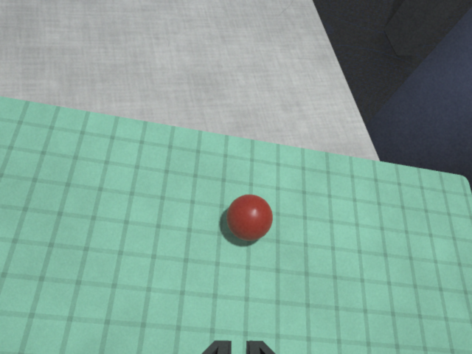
Centering the tool tip on the ball calls for a sideways translation of 0.9 centimetres right.
In the photo, pixel column 371, row 195 is found to the right of the gripper.
Counting only the direction the gripper points, pixel column 228, row 132 is ahead of the jaw tips by 30.0 centimetres.
